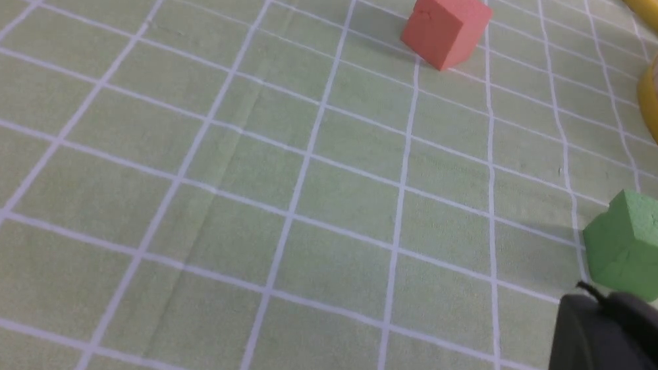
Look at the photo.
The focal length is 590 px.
Q: Pick the farther one: the point at (436, 3) or the point at (143, 260).
A: Farther: the point at (436, 3)
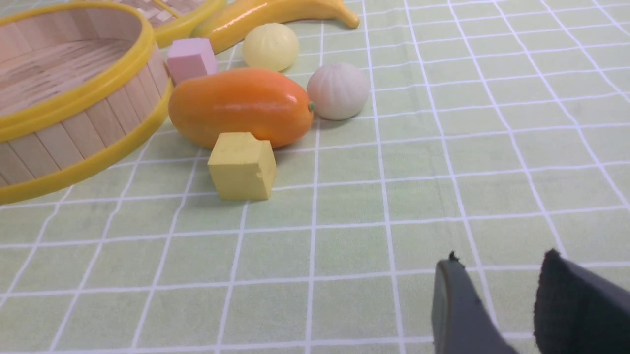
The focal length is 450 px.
Q: Pick the farther one: the point at (152, 118) or the point at (117, 217).
A: Farther: the point at (152, 118)
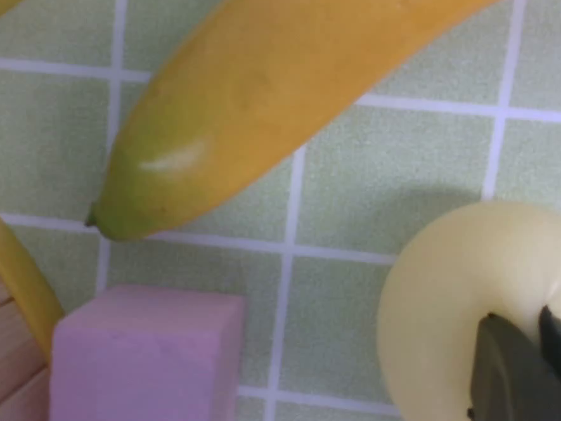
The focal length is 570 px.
Q: Pick the farther one: the point at (414, 413) or the point at (294, 354).
A: Farther: the point at (294, 354)
